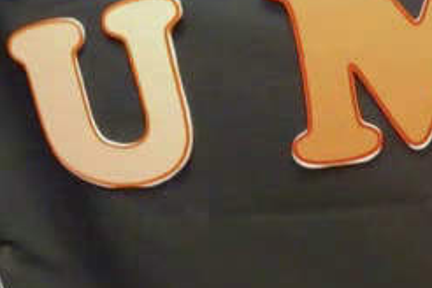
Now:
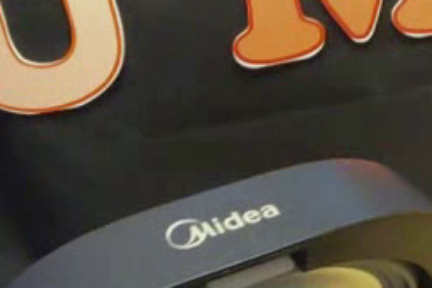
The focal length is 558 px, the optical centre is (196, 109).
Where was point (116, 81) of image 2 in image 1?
[185, 167]
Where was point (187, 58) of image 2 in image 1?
[250, 151]
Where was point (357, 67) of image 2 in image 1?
[415, 171]
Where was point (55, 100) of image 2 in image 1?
[131, 178]
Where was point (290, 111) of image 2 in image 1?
[348, 208]
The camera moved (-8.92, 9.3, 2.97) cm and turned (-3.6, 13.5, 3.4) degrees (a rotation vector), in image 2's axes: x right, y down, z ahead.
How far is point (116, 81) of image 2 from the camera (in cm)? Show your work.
Same point in image 1: (185, 167)
Lens distortion: too large to triangulate
Depth ≈ 75.9 cm
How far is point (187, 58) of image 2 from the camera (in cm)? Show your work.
Same point in image 1: (250, 151)
Lens distortion: too large to triangulate
Depth ≈ 72.9 cm
